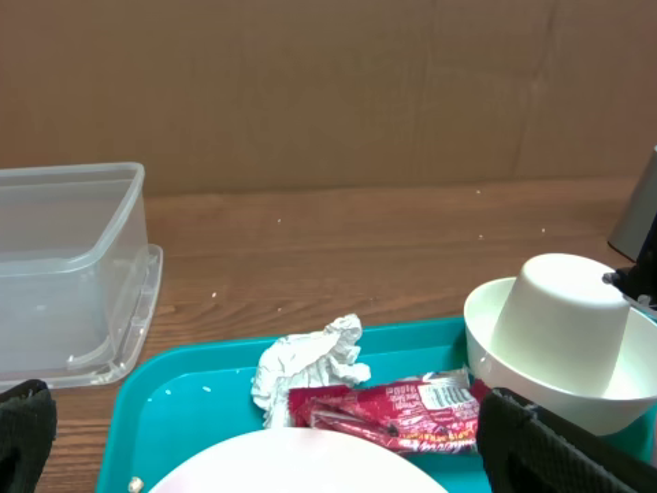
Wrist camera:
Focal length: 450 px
Prompt: For the cup to end up at the red wrapper, does it shift right or left?
Response: left

Prompt: If the robot picked up the cup and carried it over to the red wrapper, would it move up or down in the image?
Response: down

Prompt: In the direction the gripper is pointing, would moving 10cm take the fingertips beyond the cup? Return a boolean.
Response: false

